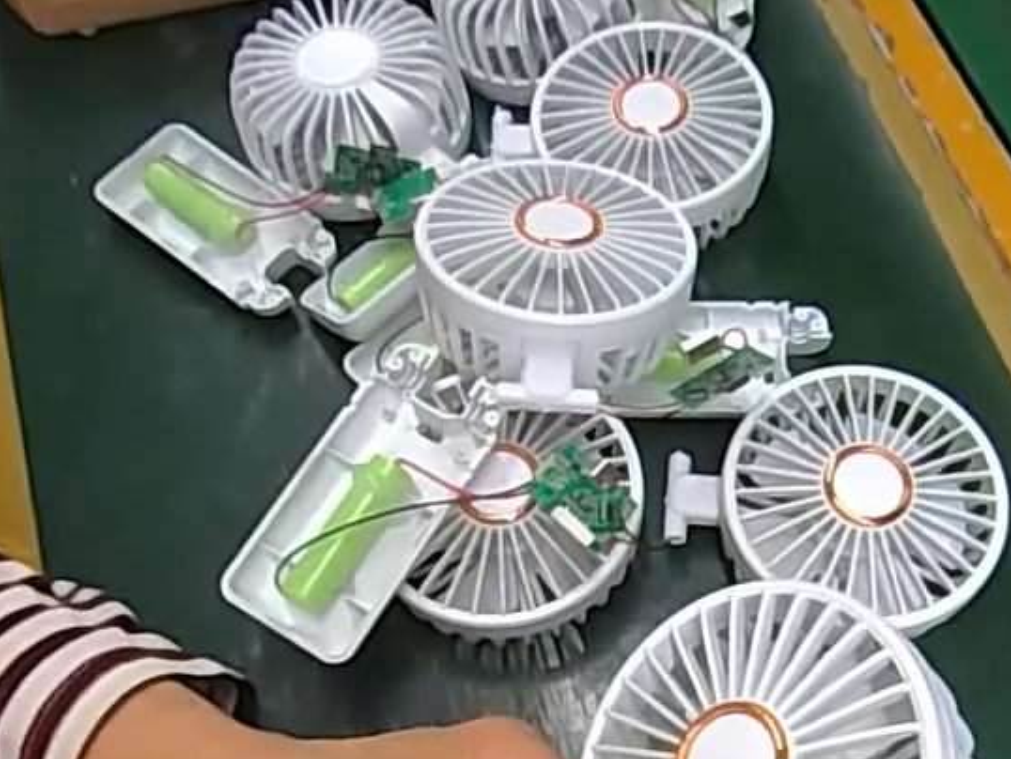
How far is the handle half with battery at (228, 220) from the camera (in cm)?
42.6
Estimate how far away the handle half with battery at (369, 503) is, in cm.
33.2
